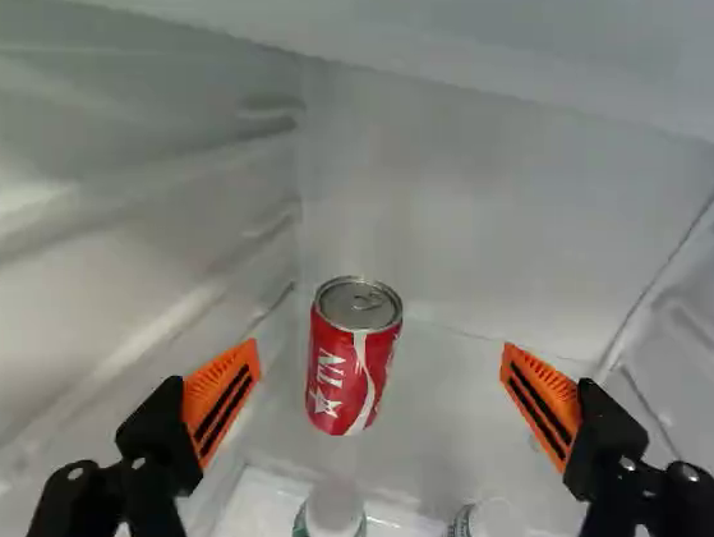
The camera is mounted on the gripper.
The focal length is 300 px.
please estimate depth for the point at (552, 165)
Use inches.
Answer:
Approx. 10.2 inches
Which one is farther, camera-wise: the point at (470, 219) or the point at (188, 225)?
Answer:
The point at (470, 219)
Estimate the distance from the camera to the point at (69, 224). Use inches.
Answer:
Approx. 4.9 inches
Which is farther from the spot the photo was taken from, the point at (474, 136) or the point at (489, 385)?
Answer:
The point at (489, 385)
So how far away from us is the point at (271, 243) in this picture? Use inches.
Answer:
Approx. 11.5 inches
What's the as-the-crow-flies distance from the point at (271, 243) to the point at (470, 219)? Use inches.
Answer:
Approx. 7.6 inches
